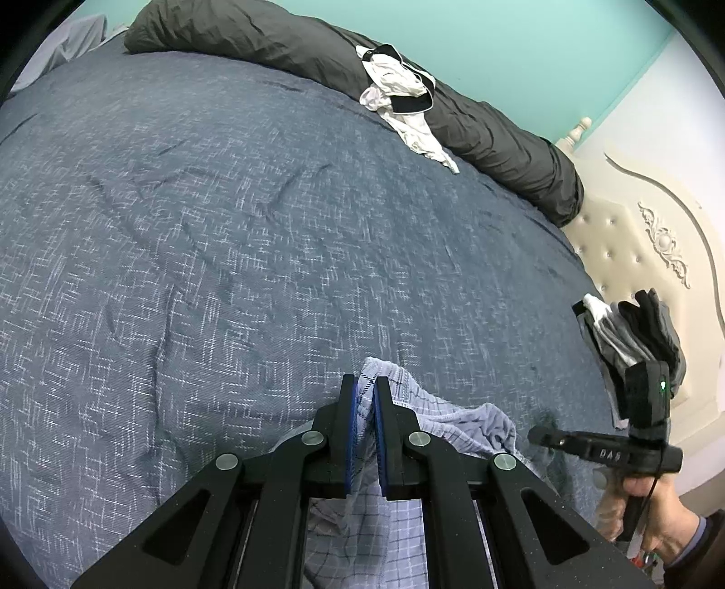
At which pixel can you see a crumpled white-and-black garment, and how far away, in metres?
(403, 104), 0.594 metres

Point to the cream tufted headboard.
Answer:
(635, 245)

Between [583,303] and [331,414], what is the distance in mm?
762

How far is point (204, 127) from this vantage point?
25.5 cm

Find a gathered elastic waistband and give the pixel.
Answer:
(453, 426)

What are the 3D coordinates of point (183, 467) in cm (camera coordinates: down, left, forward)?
(8.8, 10.0, 11.2)

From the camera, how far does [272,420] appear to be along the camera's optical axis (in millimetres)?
154

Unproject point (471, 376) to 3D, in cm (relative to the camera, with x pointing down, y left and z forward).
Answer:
(6.9, -10.9, 26.2)

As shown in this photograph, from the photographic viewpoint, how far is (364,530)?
0.105 metres

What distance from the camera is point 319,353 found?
192 millimetres

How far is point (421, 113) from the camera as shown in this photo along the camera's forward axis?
628 mm

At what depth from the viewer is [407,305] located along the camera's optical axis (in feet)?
0.868

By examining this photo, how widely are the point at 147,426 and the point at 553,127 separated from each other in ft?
5.154

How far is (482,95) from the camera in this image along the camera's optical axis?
0.803m

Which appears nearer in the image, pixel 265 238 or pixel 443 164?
pixel 265 238

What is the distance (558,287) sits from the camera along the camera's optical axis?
595 mm

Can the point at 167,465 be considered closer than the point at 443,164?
Yes

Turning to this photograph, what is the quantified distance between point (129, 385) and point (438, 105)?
0.891 m

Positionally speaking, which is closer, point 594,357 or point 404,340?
point 404,340

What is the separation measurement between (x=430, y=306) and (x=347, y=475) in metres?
0.233

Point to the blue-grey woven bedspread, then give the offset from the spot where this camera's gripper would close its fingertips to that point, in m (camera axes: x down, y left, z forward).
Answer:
[254,254], offset (-0.077, 0.085, 0.074)

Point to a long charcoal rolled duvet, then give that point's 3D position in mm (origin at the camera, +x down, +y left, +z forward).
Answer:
[476, 123], at (-592, -361, 695)
